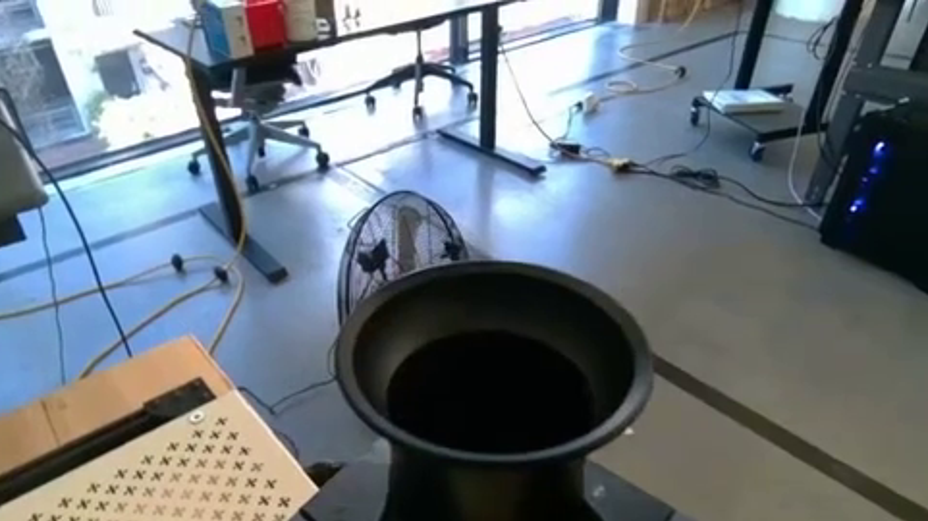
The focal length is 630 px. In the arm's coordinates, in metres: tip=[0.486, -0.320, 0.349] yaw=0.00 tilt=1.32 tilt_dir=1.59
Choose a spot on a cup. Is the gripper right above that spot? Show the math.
Cup: pixel (491, 377)
Going straight down, the gripper lands at: (476, 454)
Gap right in the picture ~ 0.003 m
Gap up in the picture ~ -0.001 m
Picture right, in the arm's axes = (cos(yaw), sin(yaw)) = (cos(0.00), sin(0.00)) = (1.000, 0.000)
Picture up, in the arm's axes = (-sin(yaw), cos(yaw)) = (0.000, 1.000)
Move = gap right * picture right + gap up * picture up = 0.003 * (1.000, 0.000) + (-0.001) * (0.000, 1.000) = (0.003, -0.001) m
Target = tip + move = (0.486, -0.320) + (0.003, -0.001) = (0.489, -0.321) m
Length of the move = sqrt(0.003**2 + (-0.001)**2) = 0.003 m
Lined up (within 0.02 m)? 0.003 < 0.02, so yes
